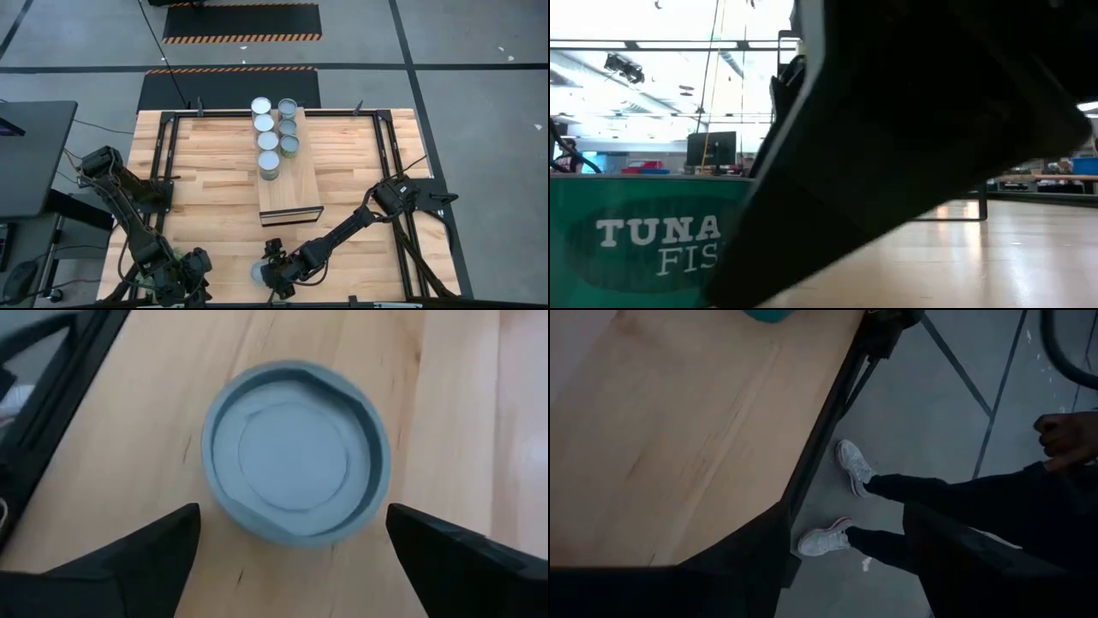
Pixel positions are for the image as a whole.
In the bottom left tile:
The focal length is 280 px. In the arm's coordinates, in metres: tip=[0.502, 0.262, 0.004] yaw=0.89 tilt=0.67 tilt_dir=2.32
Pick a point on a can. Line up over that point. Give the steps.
Can: at (294, 450)
Where the gripper would land: (298, 513)
Error right in the picture ≈ -0.004 m
Error up in the picture ≈ 0.020 m
Picture right, in the arm's axes = (cos(yaw), sin(yaw)) = (cos(0.89), sin(0.89)) = (0.629, 0.777)
Picture up, in the arm's axes = (-sin(yaw), cos(yaw)) = (-0.777, 0.629)
Move = error right * picture right + error up * picture up = -0.004 * (0.629, 0.777) + 0.020 * (-0.777, 0.629) = (-0.018, 0.009) m
Target = tip + move = (0.502, 0.262) + (-0.018, 0.009) = (0.484, 0.271) m
Distance to move = sqrt((-0.018)^2 + 0.009^2) = 0.02012 m
Lined up to begin with (within 0.02 m)? 0.02012 >= 0.02, so no
